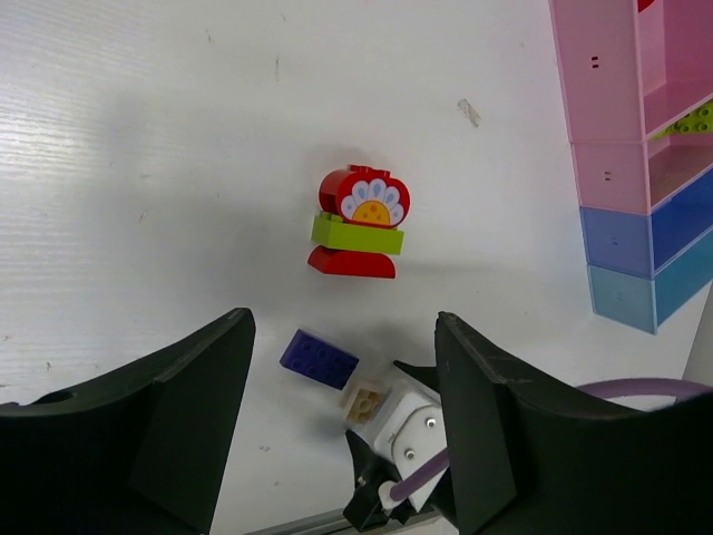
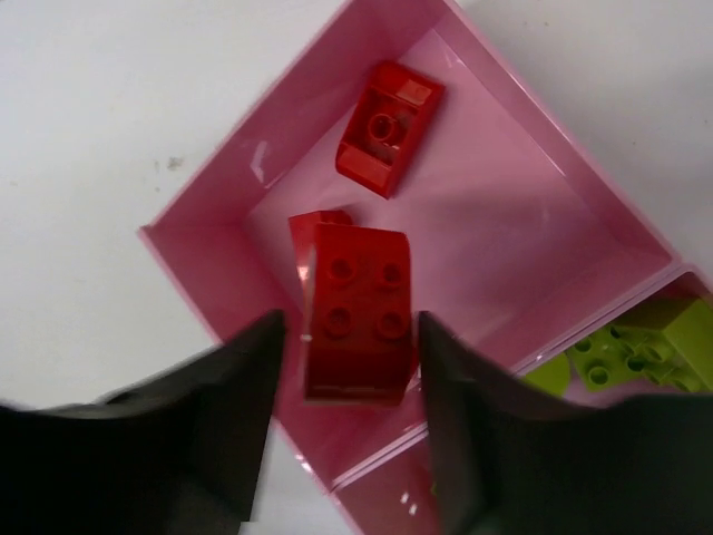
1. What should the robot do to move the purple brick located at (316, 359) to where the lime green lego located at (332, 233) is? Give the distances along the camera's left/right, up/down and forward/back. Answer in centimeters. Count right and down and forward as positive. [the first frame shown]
(1.6, -9.9, -4.5)
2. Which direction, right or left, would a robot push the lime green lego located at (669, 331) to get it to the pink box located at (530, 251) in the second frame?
left
